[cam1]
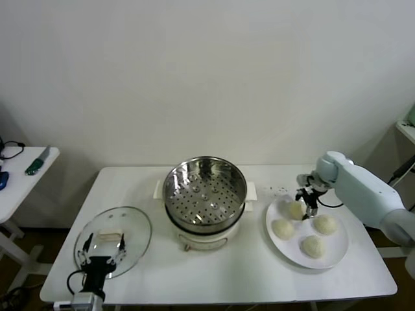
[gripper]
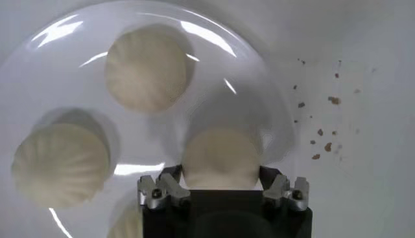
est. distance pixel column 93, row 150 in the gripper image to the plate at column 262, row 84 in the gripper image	19.0 cm
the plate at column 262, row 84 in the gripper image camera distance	23.2 cm
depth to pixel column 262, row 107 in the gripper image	23.4 cm
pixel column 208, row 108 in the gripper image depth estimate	23.7 cm
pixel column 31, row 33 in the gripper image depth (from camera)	22.4 cm
